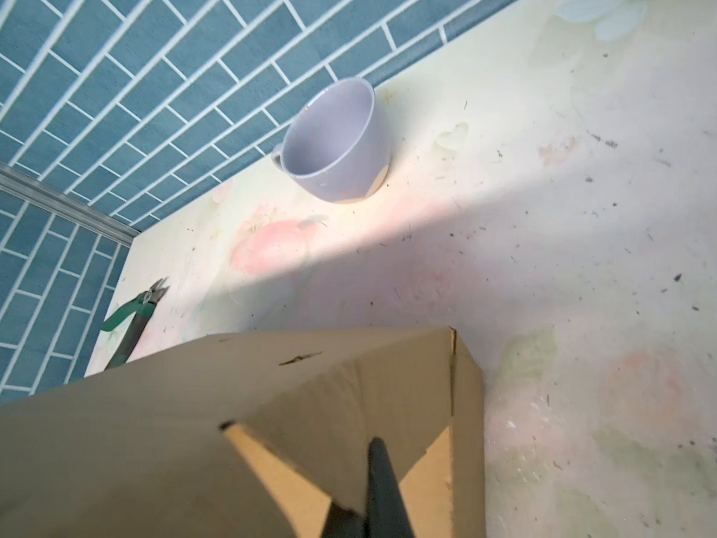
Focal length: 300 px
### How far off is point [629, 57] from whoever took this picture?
Approximately 0.263 m

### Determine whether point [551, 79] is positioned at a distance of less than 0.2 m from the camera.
No

